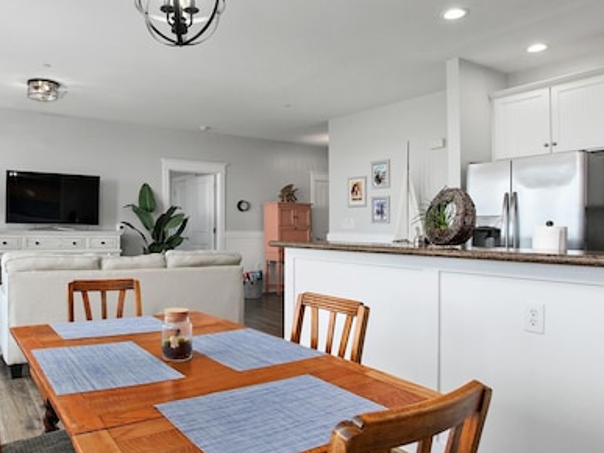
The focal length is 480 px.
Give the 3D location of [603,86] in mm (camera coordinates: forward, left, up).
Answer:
(4140, -2281, 1073)

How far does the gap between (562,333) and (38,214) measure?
608cm

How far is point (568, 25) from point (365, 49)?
147cm

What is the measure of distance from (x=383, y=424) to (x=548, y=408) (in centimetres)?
164

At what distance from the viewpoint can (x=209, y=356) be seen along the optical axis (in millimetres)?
1532

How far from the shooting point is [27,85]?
16.0ft

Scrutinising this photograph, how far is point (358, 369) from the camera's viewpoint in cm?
149

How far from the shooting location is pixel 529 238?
4.29 meters

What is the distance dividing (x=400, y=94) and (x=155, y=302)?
3723 millimetres

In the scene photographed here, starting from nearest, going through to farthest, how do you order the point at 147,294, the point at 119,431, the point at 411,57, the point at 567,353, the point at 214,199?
the point at 119,431, the point at 567,353, the point at 147,294, the point at 411,57, the point at 214,199

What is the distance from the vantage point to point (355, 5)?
3.44 metres

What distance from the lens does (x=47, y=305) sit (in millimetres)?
3254

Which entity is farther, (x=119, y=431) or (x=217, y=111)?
(x=217, y=111)

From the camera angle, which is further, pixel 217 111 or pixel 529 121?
pixel 217 111

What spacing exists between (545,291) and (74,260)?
2960 mm

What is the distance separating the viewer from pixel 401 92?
18.8ft

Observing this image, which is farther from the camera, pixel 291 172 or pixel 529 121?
pixel 291 172

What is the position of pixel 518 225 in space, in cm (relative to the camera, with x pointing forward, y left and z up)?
(431, -175, 0)

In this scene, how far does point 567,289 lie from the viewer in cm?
196

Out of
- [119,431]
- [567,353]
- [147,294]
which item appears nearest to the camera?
[119,431]

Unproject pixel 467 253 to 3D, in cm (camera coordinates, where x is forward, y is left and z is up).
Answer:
(221, -70, -12)

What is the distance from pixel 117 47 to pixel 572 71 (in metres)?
3.97

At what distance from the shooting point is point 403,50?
4.37 m
